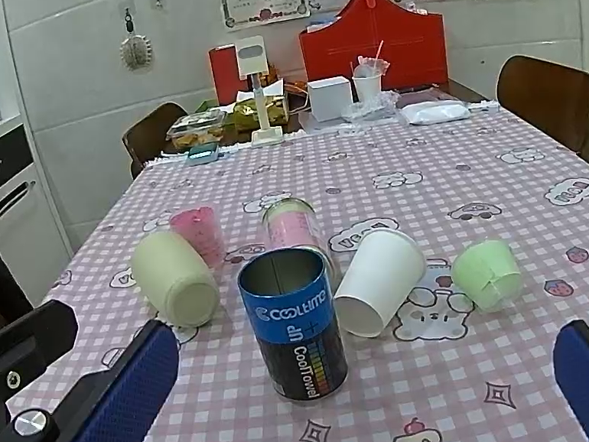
Q1. Suppose each object is pasted where the other one was. Is the white paper cup at (388, 262) now to the right or left of the small pink cup at (197, 228)?
A1. left

Q2. Assuming the lens faces north, is the small pink cup at (197, 228) west or east of the small green cup at (486, 273)?
A2. west

Q3. If I poke the white paper cup at (388, 262) on its right side, will it slide toward the centre of the photo?
A3. yes

